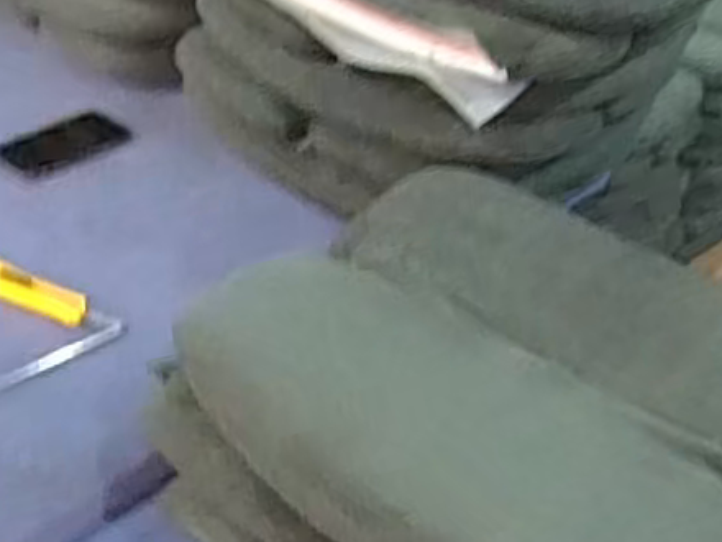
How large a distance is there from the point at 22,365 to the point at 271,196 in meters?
0.38

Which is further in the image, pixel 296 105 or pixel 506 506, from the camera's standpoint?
pixel 296 105

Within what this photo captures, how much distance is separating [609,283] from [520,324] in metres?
0.11

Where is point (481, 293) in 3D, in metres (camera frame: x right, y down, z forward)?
(0.100, 0.019, 0.970)

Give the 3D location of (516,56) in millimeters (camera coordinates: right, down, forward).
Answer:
(142, -196, 1071)

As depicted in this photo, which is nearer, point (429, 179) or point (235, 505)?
point (235, 505)

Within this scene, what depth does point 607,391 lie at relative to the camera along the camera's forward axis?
0.89 metres

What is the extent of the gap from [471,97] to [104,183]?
0.45 meters

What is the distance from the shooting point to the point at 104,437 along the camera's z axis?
0.96m

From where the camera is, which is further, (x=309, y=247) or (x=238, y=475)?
(x=309, y=247)

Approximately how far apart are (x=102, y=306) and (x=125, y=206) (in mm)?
185

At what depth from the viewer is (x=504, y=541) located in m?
0.74

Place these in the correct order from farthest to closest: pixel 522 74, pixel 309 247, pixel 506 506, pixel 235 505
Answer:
pixel 309 247 → pixel 522 74 → pixel 235 505 → pixel 506 506

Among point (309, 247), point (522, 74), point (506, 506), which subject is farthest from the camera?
point (309, 247)

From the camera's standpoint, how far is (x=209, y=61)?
4.286 feet

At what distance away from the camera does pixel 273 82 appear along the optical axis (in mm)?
1243

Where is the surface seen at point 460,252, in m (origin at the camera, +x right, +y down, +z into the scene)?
(0.085, -0.016, 1.003)

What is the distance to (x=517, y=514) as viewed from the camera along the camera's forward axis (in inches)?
29.69

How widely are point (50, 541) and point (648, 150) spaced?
62.49 inches

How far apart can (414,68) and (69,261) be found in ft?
1.34

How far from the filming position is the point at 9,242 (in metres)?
1.21

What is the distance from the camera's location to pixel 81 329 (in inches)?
42.06

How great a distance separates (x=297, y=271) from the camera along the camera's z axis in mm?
952
